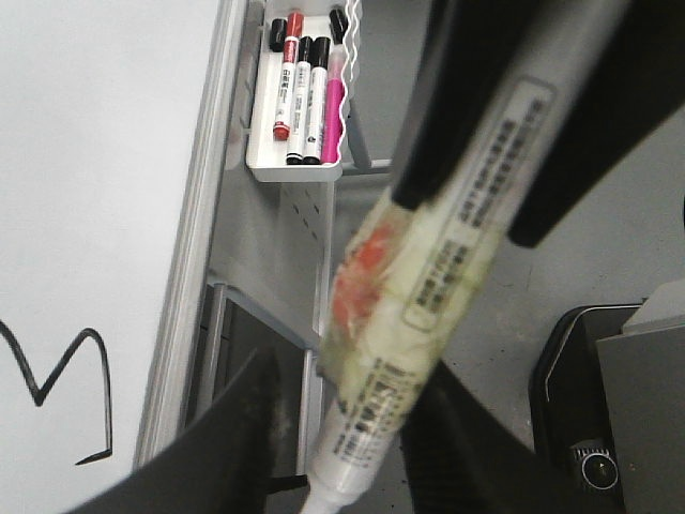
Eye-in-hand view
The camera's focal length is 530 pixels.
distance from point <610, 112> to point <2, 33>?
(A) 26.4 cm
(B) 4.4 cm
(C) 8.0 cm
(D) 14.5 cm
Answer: A
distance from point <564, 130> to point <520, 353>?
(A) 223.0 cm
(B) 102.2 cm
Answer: B
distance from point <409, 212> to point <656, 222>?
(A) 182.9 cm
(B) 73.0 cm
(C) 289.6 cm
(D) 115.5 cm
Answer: D
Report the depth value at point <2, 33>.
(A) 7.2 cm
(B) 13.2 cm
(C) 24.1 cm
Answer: C
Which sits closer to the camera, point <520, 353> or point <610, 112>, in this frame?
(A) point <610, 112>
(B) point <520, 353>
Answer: A
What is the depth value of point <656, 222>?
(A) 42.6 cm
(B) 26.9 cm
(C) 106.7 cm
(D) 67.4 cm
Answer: C
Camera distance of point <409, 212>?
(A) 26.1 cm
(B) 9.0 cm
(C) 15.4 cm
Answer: B
